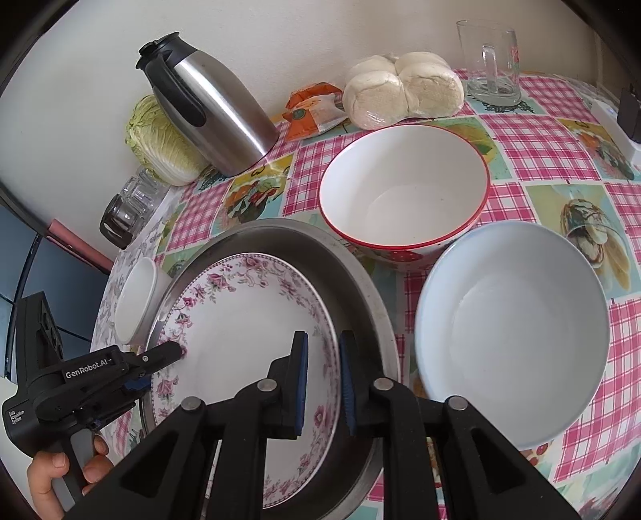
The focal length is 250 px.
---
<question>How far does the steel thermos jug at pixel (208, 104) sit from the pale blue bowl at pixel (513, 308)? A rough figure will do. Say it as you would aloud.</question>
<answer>three hundred ninety-five millimetres</answer>
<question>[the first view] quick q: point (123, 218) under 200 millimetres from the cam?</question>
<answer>no</answer>
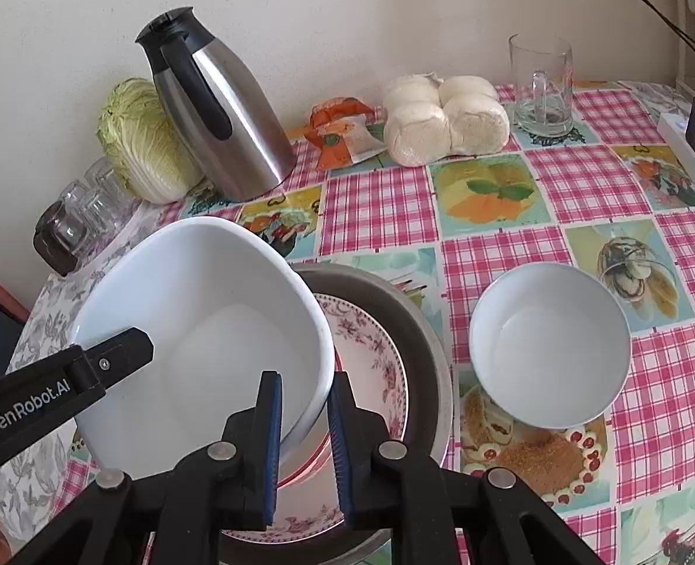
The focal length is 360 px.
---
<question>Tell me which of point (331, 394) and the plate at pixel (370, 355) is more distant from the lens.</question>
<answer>the plate at pixel (370, 355)</answer>
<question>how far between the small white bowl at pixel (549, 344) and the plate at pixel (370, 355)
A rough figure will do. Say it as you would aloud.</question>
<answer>one hundred thirty millimetres</answer>
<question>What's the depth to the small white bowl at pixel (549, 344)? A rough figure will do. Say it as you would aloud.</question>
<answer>two hundred twenty-six millimetres</answer>
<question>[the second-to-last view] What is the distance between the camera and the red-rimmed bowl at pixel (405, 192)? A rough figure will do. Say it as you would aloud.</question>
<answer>two hundred one millimetres</answer>
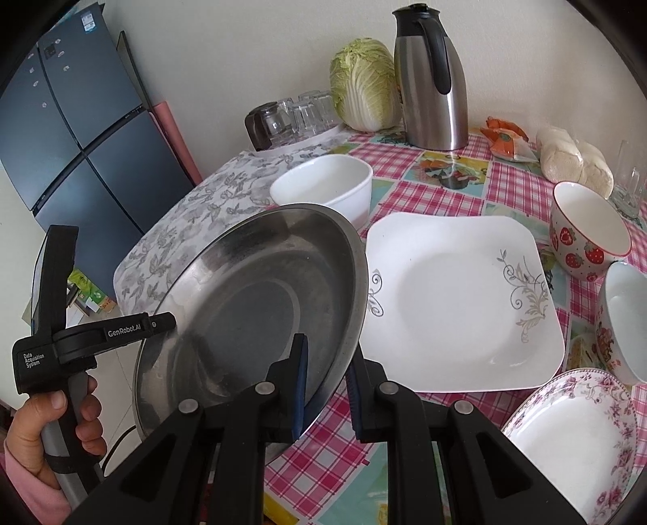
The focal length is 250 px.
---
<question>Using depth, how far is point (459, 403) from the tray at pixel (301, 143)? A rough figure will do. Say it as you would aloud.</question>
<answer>five hundred fifty-three millimetres</answer>
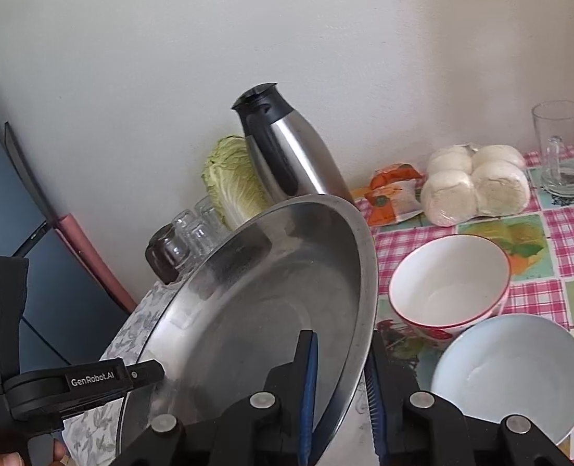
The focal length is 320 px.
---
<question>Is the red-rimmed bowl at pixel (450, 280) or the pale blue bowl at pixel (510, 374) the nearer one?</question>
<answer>the pale blue bowl</answer>
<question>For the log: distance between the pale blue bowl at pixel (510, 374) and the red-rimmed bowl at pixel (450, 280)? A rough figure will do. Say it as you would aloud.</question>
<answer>one hundred thirty-seven millimetres</answer>
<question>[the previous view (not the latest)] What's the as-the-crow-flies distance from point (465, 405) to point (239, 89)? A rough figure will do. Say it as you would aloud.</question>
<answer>one thousand fifty-three millimetres</answer>
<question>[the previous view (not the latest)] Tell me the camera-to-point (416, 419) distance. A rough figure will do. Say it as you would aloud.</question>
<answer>sixty millimetres</answer>
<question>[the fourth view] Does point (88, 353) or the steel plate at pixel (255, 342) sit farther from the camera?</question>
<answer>point (88, 353)</answer>
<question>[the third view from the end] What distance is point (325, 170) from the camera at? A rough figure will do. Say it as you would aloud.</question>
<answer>four hundred fifty-eight millimetres</answer>
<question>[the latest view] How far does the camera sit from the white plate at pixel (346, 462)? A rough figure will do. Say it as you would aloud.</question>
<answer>two hundred five millimetres</answer>
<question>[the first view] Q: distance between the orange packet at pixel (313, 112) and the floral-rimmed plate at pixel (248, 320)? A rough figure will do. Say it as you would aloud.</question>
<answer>two hundred seventy-four millimetres</answer>
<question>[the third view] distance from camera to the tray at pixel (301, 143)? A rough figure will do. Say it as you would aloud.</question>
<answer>four hundred ninety-two millimetres</answer>
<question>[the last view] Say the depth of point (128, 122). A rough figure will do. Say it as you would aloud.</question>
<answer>eight hundred forty-three millimetres</answer>
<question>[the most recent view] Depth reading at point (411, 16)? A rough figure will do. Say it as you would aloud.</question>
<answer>four hundred eighteen millimetres</answer>
